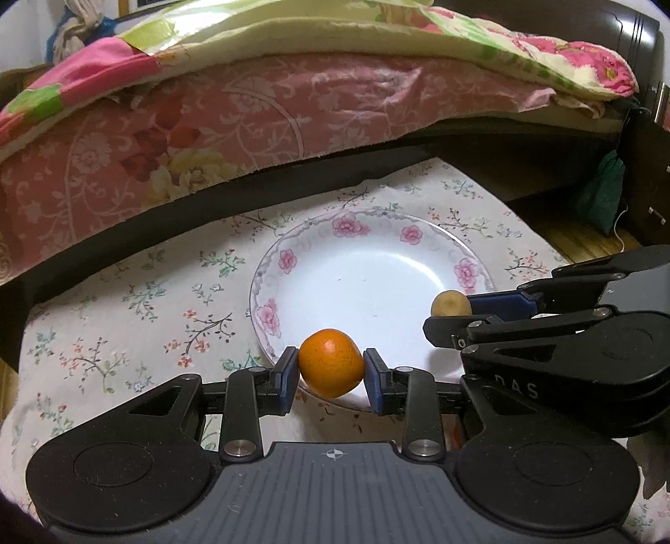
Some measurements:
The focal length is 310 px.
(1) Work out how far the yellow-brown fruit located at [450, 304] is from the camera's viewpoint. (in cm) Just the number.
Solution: 17.3
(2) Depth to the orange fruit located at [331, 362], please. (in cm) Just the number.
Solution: 13.7
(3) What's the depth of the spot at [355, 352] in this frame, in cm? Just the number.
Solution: 14.4
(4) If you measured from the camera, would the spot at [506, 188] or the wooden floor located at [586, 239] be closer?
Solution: spot at [506, 188]
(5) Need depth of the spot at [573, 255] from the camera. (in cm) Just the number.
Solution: 72.2
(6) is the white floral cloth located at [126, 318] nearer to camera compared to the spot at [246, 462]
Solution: no
